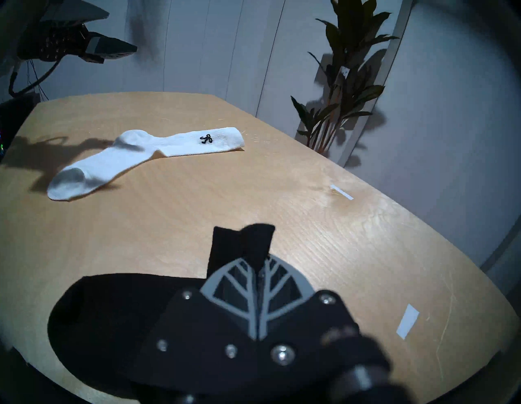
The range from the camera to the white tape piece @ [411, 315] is 16.5 centimeters.
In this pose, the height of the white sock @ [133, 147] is 2.3 centimeters.
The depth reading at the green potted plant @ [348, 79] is 126.6 centimeters.
